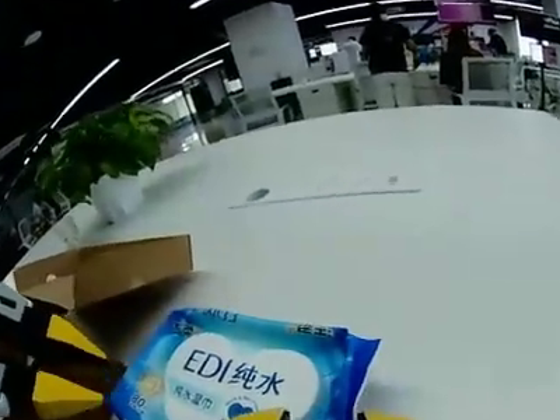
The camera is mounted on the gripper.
<question>how far the pack near 247,388 from pixel 541,270
Use cm. Reply in plain English.</question>
<answer>The Euclidean distance from the pack near 247,388 to pixel 541,270 measures 24.7 cm.</answer>
<question>ok so the pack near 247,388 and the green plant near 107,144, which one is further away from the camera in this shot
Reply in plain English.</question>
<answer>Checking the pack near 247,388 against the green plant near 107,144, the farther from the camera turns out to be the green plant.</answer>
<question>closest to cam between pixel 455,65 and the box near 100,284? Reply in plain English.</question>
<answer>Comparing pixel 455,65 and the box near 100,284, the smaller distance from the camera belongs to the box near 100,284.</answer>
